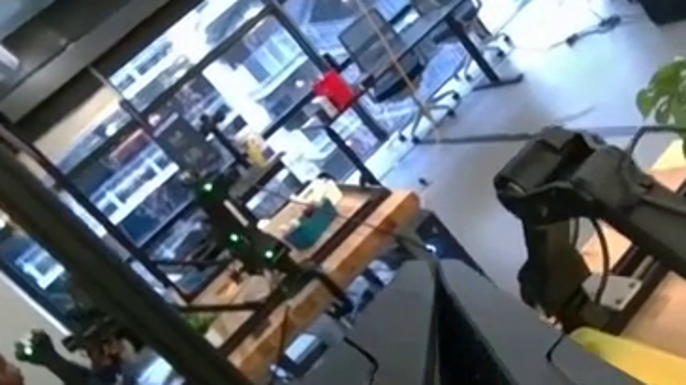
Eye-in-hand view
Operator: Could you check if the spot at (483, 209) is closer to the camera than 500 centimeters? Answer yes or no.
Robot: yes
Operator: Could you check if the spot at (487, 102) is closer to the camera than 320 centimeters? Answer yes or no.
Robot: no
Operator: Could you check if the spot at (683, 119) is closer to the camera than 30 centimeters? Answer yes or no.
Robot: no
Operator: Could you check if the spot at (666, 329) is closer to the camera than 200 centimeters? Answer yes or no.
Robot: yes
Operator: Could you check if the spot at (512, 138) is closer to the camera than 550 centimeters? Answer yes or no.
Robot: yes
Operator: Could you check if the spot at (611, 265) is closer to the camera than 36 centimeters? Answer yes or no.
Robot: no
